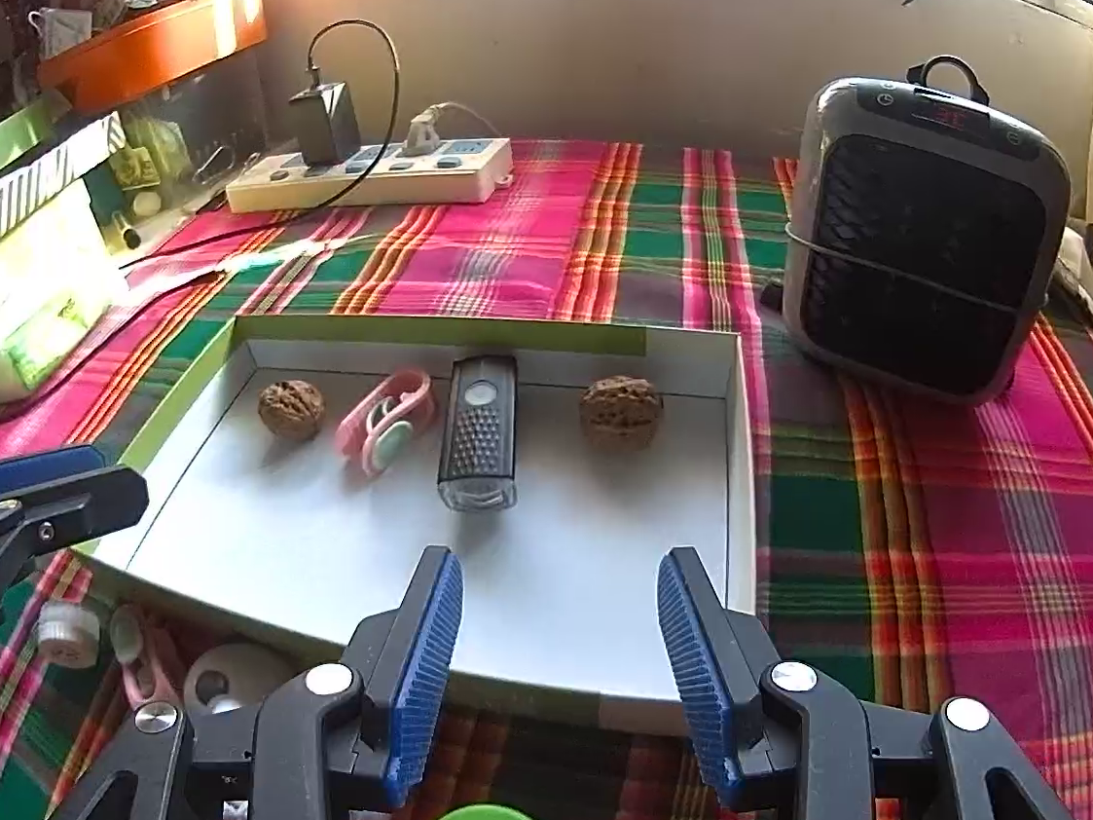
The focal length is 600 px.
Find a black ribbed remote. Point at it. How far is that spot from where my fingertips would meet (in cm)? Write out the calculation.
Where the fingertips would meet: at (558, 578), depth ≈ 12.9 cm
Black ribbed remote: at (476, 430), depth ≈ 21.5 cm
Ahead = object depth - fingertip depth = 21.5 - 12.9 = 8.6 cm
Right of the fingertips ≈ -2.9 cm
Down from the fingertips ≈ -3.0 cm
Straight-line distance = √(ahead² + right² + down²) = √(8.6² + (-2.9)² + (-3.0)²) = 9.6 cm
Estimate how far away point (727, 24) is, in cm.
44.0
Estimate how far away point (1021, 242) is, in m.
0.17
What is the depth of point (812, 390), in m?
0.25
